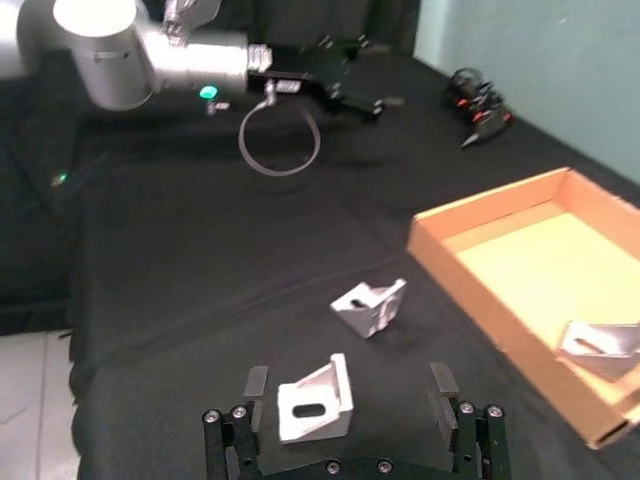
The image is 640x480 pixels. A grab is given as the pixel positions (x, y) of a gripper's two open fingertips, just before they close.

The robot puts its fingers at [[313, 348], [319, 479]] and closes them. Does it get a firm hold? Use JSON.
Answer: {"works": true}

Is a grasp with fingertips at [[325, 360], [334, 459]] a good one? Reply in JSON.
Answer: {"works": true}

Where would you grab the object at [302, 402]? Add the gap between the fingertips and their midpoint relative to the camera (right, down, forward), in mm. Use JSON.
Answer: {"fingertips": [[313, 353], [334, 470]], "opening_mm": 74, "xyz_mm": [2, 102, 242]}

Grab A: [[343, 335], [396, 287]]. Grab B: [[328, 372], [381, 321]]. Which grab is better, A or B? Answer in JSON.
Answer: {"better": "A", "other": "finger_hits_object"}

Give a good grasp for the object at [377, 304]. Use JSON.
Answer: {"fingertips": [[339, 326], [389, 285]]}

